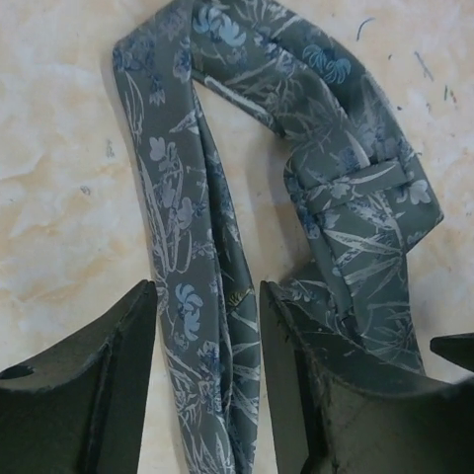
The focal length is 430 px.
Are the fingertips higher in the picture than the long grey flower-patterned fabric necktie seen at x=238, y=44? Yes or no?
No
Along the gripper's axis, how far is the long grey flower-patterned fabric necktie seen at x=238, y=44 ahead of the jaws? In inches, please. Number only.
5.4
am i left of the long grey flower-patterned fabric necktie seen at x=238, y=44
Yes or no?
Yes
